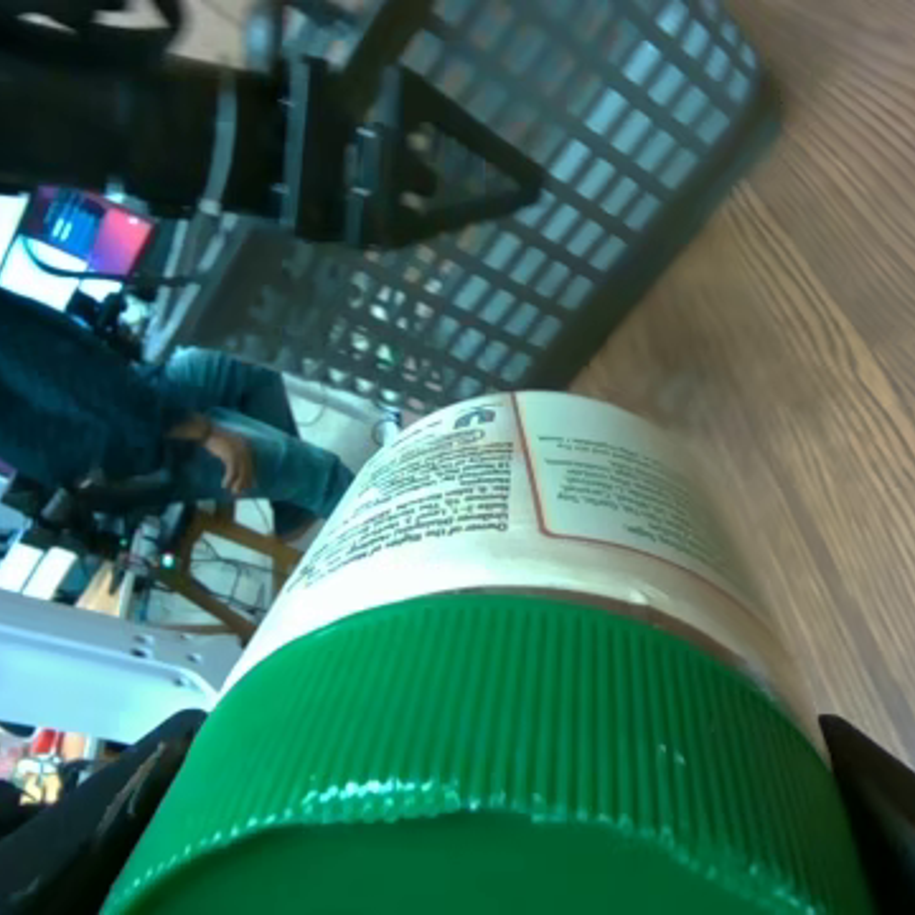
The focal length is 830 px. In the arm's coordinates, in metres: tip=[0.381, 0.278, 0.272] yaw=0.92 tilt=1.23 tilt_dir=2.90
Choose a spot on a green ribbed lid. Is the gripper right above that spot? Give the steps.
Green ribbed lid: at (484, 753)
Spot straight below the gripper: (517, 756)
Error right in the picture: about 0.024 m, after correcting for the viewing angle (in raw pixels, the point is left of the landing spot)
Error up in the picture: about -0.009 m
Picture right, in the arm's axes = (cos(yaw), sin(yaw)) = (cos(0.92), sin(0.92)) = (0.606, 0.796)
Picture up, in the arm's axes = (-sin(yaw), cos(yaw)) = (-0.796, 0.606)
Move = error right * picture right + error up * picture up = 0.024 * (0.606, 0.796) + (-0.009) * (-0.796, 0.606) = (0.022, 0.014) m
Goal = tip + move = (0.381, 0.278) + (0.022, 0.014) = (0.403, 0.292) m
Distance to move = sqrt(0.022^2 + 0.014^2) = 0.026 m
Lined up (within 0.02 m)? 0.026 >= 0.02, so no
